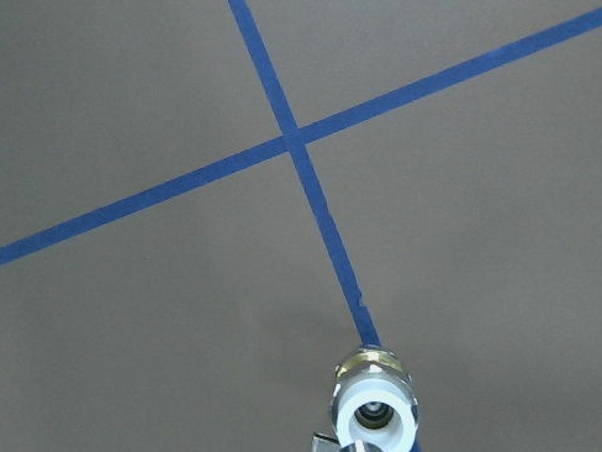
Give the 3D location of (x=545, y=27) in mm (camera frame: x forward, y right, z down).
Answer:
(327, 141, -114)

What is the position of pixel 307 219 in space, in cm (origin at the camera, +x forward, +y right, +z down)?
(33.8, 0.4, -0.4)

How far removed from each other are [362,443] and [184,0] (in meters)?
0.275

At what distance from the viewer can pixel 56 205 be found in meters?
0.353

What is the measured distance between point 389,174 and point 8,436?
0.929 ft

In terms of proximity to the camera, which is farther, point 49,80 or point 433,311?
point 49,80

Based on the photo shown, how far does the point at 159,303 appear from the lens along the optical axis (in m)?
0.346

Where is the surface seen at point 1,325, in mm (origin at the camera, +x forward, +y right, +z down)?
(355, -184, 61)

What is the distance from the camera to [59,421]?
1.149 ft

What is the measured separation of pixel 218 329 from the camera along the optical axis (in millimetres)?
342

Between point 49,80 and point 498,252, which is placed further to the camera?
point 49,80

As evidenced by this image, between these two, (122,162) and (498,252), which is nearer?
(498,252)

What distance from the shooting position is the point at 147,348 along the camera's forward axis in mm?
346

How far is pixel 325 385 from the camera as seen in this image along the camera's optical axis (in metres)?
0.335

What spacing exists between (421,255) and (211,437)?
6.57 inches

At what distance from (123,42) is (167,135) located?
6.2 centimetres

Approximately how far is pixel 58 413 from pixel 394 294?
21.7 centimetres

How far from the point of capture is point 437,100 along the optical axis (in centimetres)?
33.2

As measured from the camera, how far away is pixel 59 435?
1.148 feet

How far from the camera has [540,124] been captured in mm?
326

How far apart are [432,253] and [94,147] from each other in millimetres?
213
